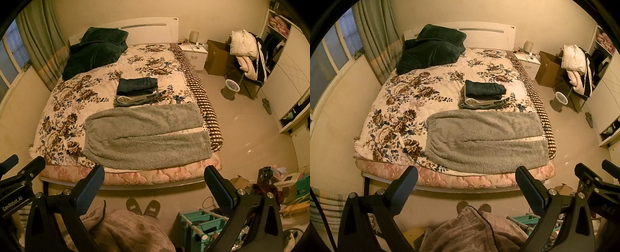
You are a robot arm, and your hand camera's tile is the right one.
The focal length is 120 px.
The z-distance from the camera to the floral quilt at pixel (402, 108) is 88.6 cm.
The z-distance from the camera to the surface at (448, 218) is 85.7 cm.
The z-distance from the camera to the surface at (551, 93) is 164.9 cm.
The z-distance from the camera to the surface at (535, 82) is 177.1 cm.
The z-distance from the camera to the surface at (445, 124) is 80.7 cm.
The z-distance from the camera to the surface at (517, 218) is 77.9 cm.
